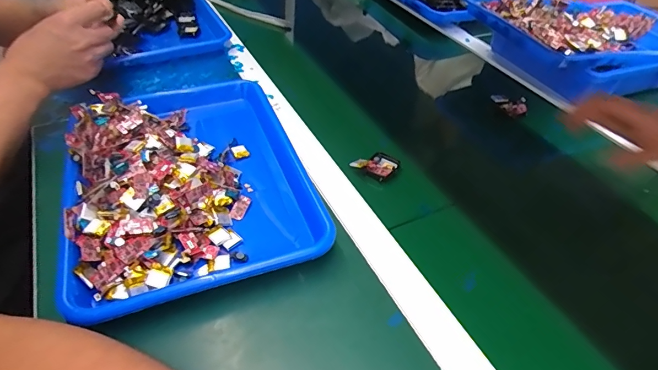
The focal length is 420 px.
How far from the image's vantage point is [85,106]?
533 millimetres

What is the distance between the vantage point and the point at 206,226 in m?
0.43

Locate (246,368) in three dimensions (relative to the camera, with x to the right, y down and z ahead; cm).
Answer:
(-6.8, 15.2, 34.9)

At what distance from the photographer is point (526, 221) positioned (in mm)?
748

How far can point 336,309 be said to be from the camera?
387 mm

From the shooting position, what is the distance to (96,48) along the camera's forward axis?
0.53 metres

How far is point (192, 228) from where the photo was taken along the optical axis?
423 mm

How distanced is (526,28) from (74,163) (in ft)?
2.09

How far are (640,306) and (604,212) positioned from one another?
0.17 meters

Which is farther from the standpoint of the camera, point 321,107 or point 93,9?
point 321,107

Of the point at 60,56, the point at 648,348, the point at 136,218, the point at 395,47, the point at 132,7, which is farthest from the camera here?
the point at 395,47

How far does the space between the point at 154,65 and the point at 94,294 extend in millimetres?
431

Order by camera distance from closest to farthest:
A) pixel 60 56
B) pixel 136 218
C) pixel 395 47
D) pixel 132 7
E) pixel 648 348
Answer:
1. pixel 136 218
2. pixel 60 56
3. pixel 648 348
4. pixel 132 7
5. pixel 395 47

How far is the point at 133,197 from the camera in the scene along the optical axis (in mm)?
431

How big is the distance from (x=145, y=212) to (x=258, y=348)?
0.18m

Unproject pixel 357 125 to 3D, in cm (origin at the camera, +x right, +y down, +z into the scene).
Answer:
(10.6, -21.8, 155.4)

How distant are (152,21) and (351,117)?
85.4 centimetres

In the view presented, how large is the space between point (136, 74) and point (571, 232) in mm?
771

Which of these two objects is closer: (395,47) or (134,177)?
(134,177)

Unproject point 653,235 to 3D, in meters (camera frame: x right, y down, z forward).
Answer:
(0.517, 0.080, 0.674)

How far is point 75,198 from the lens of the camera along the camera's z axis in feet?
1.43

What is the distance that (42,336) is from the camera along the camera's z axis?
288 mm

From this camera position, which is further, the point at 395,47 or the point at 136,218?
the point at 395,47
